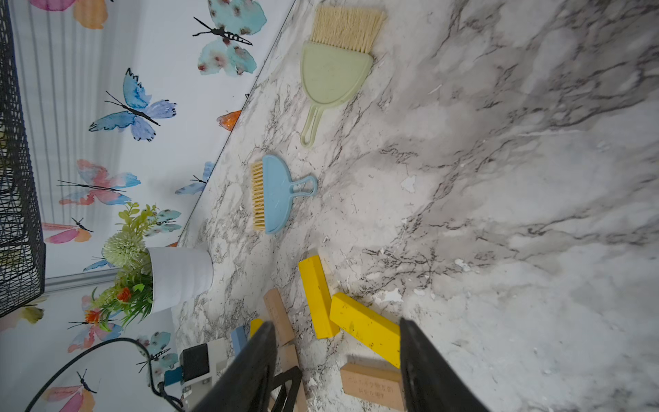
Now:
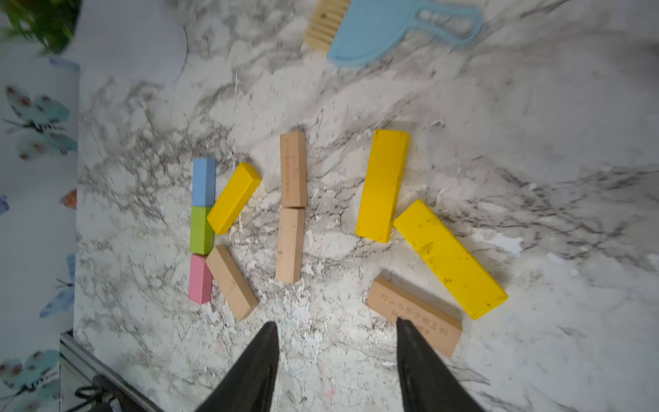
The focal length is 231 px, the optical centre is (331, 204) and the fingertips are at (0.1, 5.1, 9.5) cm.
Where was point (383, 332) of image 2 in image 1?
[370, 410]
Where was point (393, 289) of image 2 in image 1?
[352, 370]
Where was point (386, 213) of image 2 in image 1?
[324, 314]
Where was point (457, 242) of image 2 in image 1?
[363, 313]
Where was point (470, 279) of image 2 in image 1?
[380, 337]
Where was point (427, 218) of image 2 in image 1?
[342, 305]
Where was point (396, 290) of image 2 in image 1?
[355, 369]
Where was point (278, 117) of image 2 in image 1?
[261, 278]
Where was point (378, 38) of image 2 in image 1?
[282, 210]
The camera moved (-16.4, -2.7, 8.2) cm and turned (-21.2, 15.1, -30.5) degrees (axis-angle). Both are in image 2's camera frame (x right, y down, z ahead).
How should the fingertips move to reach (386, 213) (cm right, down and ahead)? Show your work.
Same point in image 1: (324, 314)
Lens distortion: small
Without the rotation = (324, 314) rotated by (21.2, -15.1, 30.5) degrees = (234, 195)
Shift in x = 234 − 386 = -152 px
Pixels from centre = 234 − 331 = -97 px
Depth = (focal length × move right − pixels from centre × move ahead) ÷ shift = (231 × (-16.4) − (-97) × 8.2) ÷ (-152) = (-3788.4 − (-795.4)) ÷ (-152) = -2993 ÷ (-152) = 19.7 cm
Right of the camera = (x − centre x) × depth ÷ focal length = (386 − 331) × 19.7 ÷ 231 = 4.7 cm
Down from the camera = (y − centre y) × depth ÷ focal length = (213 − 204) × 19.7 ÷ 231 = 0.8 cm
Offset = (right, down, depth) − fingertips = (4.7, 0.8, 19.7) − (0.1, 5.1, 9.5) = (4.6, -4.3, 10.2) cm
Between the fingers? no
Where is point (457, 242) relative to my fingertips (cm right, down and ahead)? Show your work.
Same point in image 1: (363, 313)
Lens distortion: small
Without the rotation = (363, 313) rotated by (21.2, -15.1, 30.5) degrees = (270, 210)
Shift in x = 270 − 457 = -187 px
Pixels from centre = 270 − 331 = -61 px
Depth = (focal length × move right − pixels from centre × move ahead) ÷ shift = (231 × (-16.4) − (-61) × 8.2) ÷ (-187) = (-3788.4 − (-500.2)) ÷ (-187) = -3288.2 ÷ (-187) = 17.6 cm
Right of the camera ≈ 9.6 cm
Down from the camera ≈ 2.7 cm
Offset = (right, down, depth) − fingertips = (9.6, 2.7, 17.6) − (0.1, 5.1, 9.5) = (9.5, -2.4, 8.1) cm
Between the fingers? no
